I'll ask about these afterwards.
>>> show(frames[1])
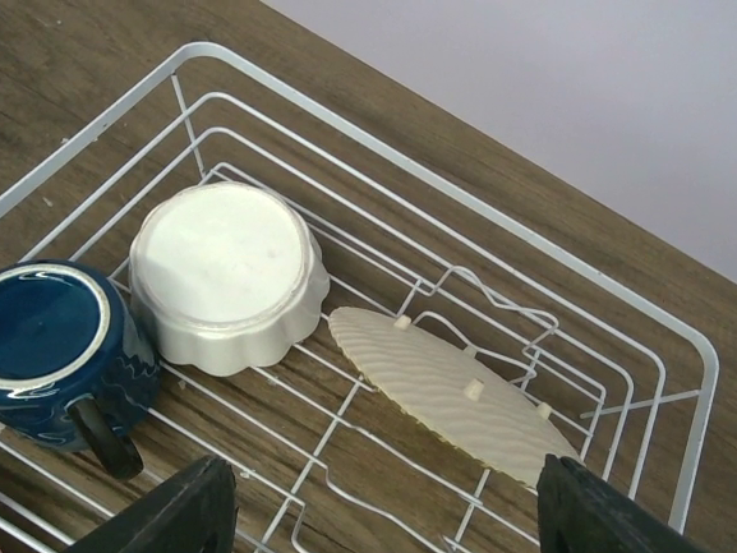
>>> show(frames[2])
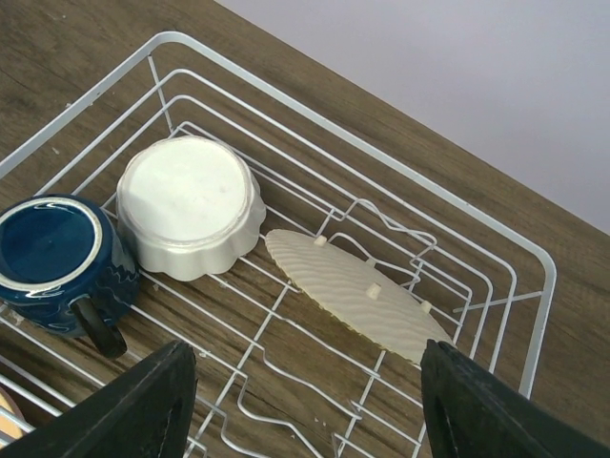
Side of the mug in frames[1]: left.
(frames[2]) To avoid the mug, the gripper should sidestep right.
